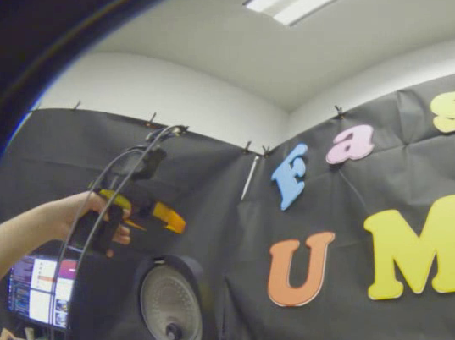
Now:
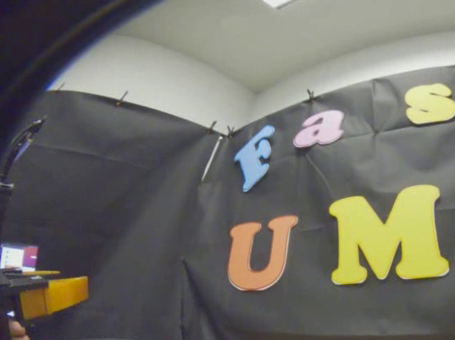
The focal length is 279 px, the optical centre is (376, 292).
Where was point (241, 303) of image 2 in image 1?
[281, 318]
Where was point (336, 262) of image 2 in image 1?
[372, 277]
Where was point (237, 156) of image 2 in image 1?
[274, 175]
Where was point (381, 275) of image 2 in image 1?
[417, 289]
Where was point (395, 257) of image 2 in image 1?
[431, 270]
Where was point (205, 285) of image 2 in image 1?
[246, 301]
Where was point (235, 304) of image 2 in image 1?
[275, 320]
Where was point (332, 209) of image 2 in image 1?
[367, 224]
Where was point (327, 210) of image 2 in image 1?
[362, 225]
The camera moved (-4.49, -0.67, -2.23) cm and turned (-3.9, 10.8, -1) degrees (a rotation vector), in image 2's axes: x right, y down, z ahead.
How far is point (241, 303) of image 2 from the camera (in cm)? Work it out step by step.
Match in image 1: (281, 318)
Lens distortion: too large to triangulate
Depth ≈ 99.2 cm
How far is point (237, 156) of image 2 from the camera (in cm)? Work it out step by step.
Match in image 1: (274, 175)
Lens distortion: too large to triangulate
Depth ≈ 113.6 cm
